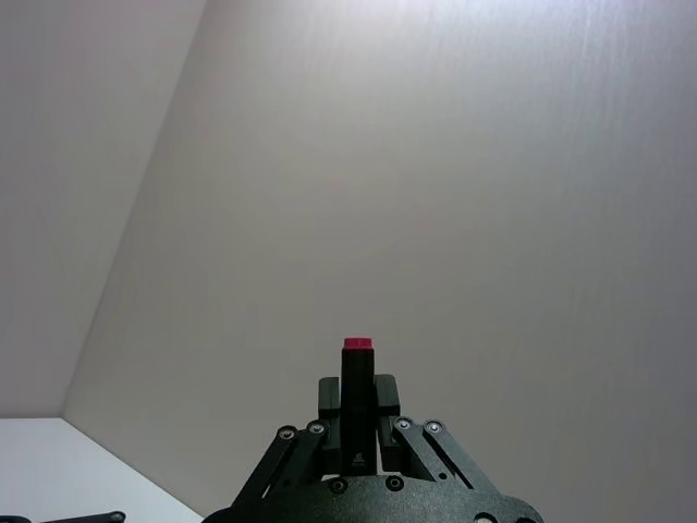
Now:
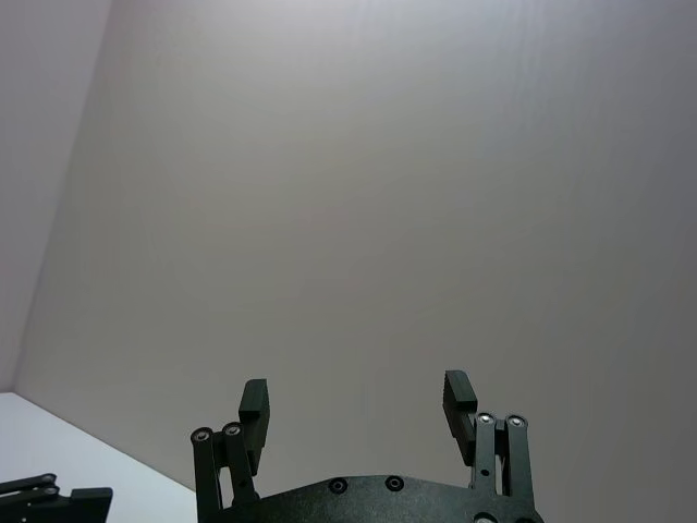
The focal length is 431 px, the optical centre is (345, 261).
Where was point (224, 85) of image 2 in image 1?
[290, 124]
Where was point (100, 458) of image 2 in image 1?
[142, 495]
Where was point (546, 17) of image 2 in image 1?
[631, 57]
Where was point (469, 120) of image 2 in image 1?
[547, 159]
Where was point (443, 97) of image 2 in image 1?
[518, 136]
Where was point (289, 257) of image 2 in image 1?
[349, 295]
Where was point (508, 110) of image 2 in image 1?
[590, 149]
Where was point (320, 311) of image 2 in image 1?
[381, 352]
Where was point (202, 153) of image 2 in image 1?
[264, 188]
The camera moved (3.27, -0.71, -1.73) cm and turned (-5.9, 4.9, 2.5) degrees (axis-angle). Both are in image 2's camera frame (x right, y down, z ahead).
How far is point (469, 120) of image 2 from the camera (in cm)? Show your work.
In image 1: (547, 159)
Lens distortion: small
Corrected for the turn = (547, 159) rotated by (5.9, -4.9, -2.5) degrees = (504, 107)
Parallax in x = 504 - 469 = 35 px
Pixels from centre = 504 - 345 = 159 px
Depth = (focal length * move right - pixels from centre * move ahead) / parallax = (431 * 3.27 - 159 * (-1.73)) / 35 = (1409.37 - (-275.07)) / 35 = 1684.44 / 35 = 48.1 cm
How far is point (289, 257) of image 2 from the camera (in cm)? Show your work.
In image 1: (349, 295)
Lens distortion: small
Corrected for the turn = (349, 295) rotated by (5.9, -4.9, -2.5) degrees = (313, 251)
Parallax in x = 313 - 289 = 24 px
Pixels from centre = 313 - 345 = -32 px
Depth = (focal length * move right - pixels from centre * move ahead) / parallax = (431 * 3.27 - (-32) * (-1.73)) / 24 = (1409.37 - 55.36) / 24 = 1354.01 / 24 = 56.4 cm
